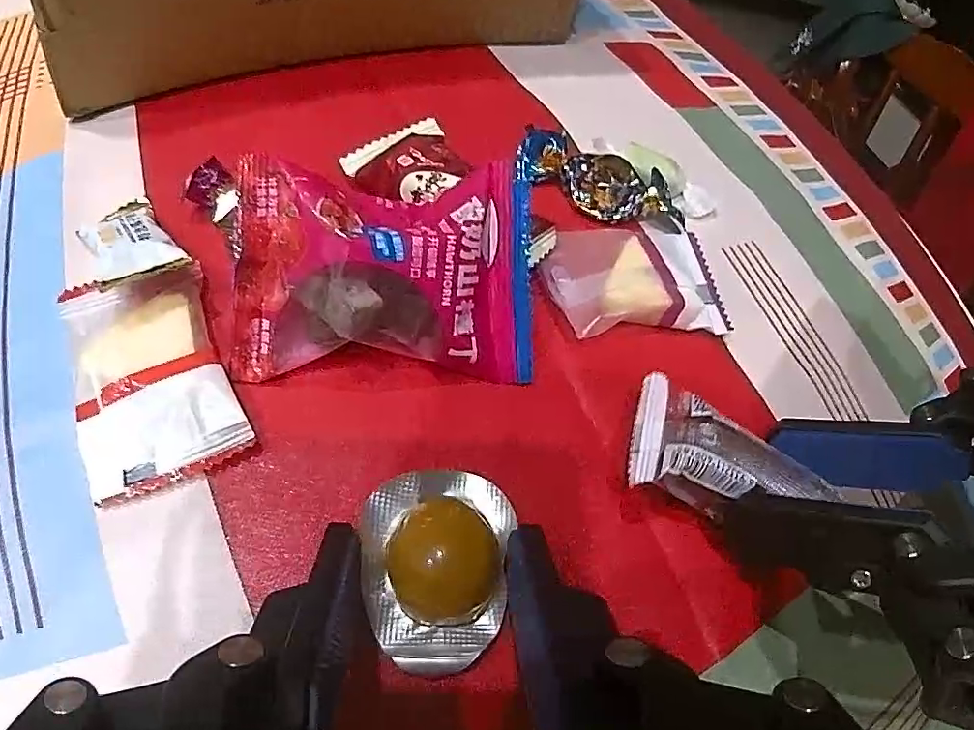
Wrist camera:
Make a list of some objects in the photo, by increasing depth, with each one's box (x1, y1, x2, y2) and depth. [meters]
- pink snack bag: [227, 154, 531, 383]; 0.132 m
- clear wrapped biscuit: [59, 266, 254, 504]; 0.133 m
- purple wrapped candy: [184, 157, 239, 226]; 0.161 m
- clear wrapped biscuit: [539, 224, 731, 339]; 0.171 m
- dark blue wrapped candy: [517, 126, 571, 184]; 0.192 m

